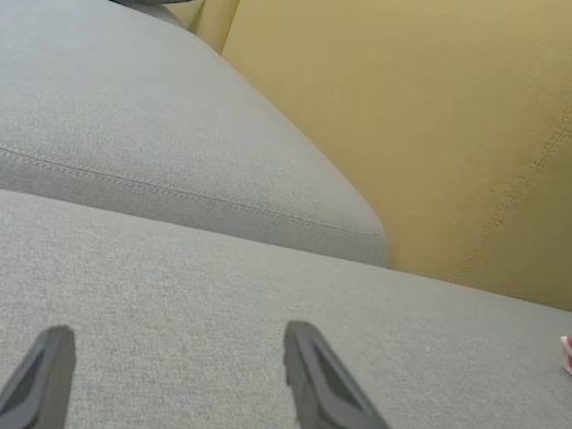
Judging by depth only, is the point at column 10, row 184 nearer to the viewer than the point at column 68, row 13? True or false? true
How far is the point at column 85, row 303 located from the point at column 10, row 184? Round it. I'd say 29 cm.
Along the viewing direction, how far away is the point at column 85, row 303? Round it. The point at column 85, row 303 sits about 25 cm away.
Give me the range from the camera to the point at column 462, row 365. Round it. Around 36 cm.
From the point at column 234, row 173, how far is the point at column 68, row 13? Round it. 62 cm
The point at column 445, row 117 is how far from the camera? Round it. About 77 cm.
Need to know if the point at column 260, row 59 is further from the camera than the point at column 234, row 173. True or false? true
